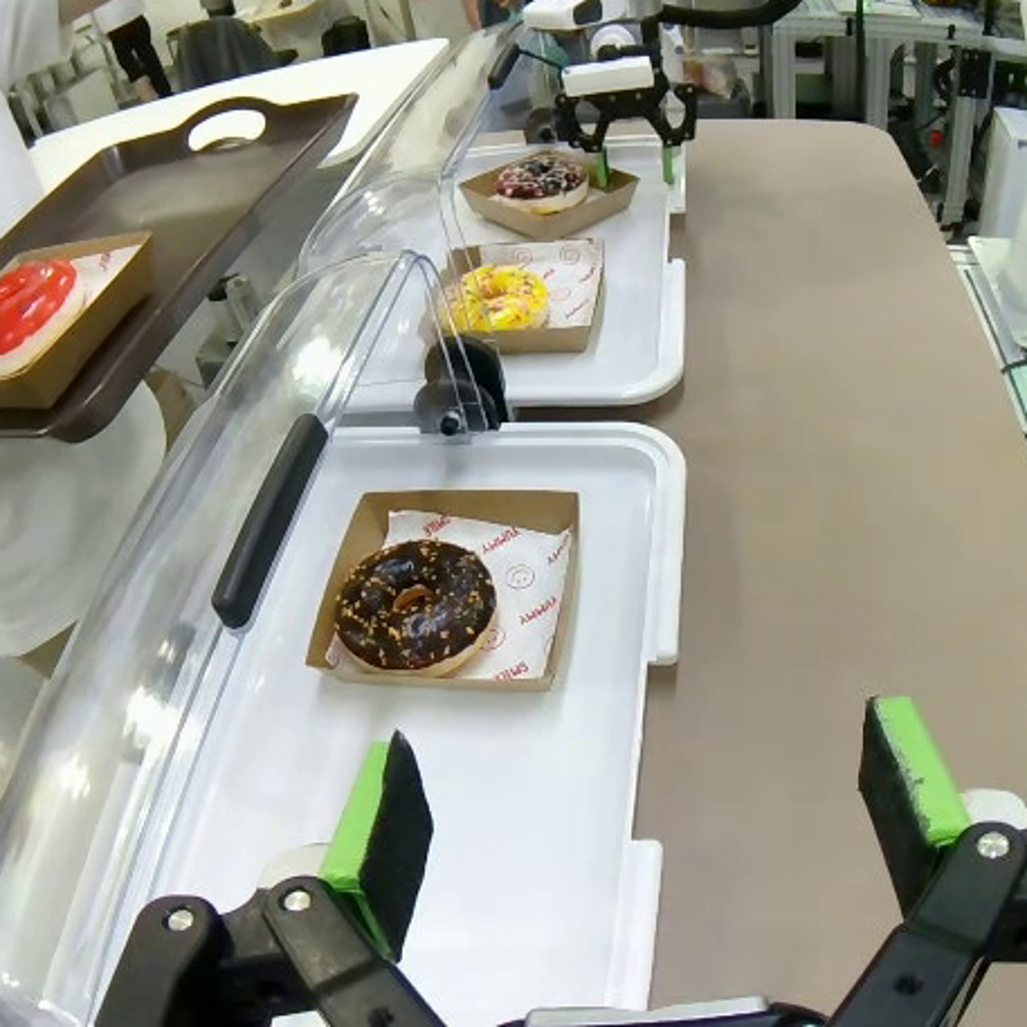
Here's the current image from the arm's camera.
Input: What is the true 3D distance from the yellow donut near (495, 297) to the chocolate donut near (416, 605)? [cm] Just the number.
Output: 30.4
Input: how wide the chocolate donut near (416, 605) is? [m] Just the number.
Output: 0.090
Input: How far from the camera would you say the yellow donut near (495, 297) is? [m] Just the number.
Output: 0.654
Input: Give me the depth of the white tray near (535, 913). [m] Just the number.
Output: 0.353
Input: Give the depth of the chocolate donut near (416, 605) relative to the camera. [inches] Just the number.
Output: 17.8
